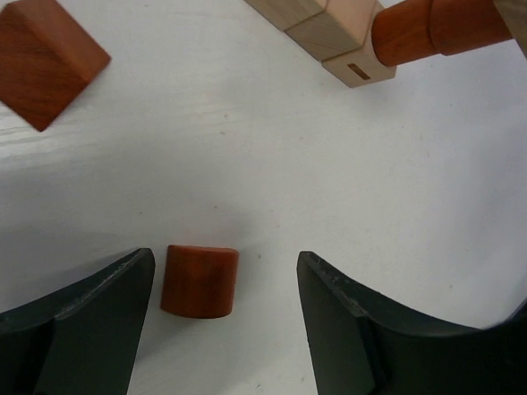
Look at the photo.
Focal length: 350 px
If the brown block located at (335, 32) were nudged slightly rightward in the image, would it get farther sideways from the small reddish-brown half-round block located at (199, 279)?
yes
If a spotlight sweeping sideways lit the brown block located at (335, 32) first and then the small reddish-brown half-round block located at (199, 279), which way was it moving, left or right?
left
